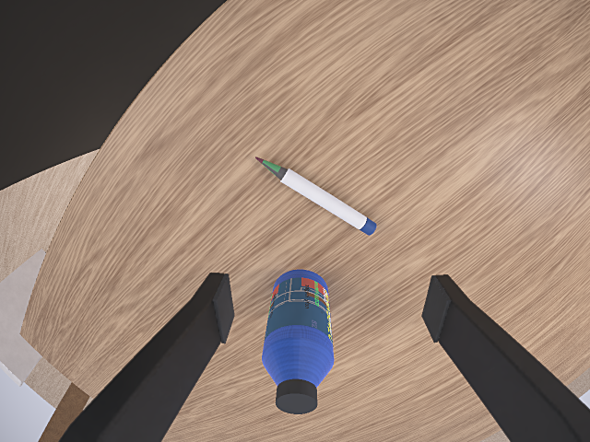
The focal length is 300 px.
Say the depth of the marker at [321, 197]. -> 10.1 in.
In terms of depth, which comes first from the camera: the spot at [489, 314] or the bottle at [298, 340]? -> The bottle at [298, 340].
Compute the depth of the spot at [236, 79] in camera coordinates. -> 9.1 in.
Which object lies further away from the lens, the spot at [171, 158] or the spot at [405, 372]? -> The spot at [405, 372].
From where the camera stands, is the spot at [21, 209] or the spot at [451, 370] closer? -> The spot at [451, 370].
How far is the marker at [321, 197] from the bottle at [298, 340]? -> 4.7 in.
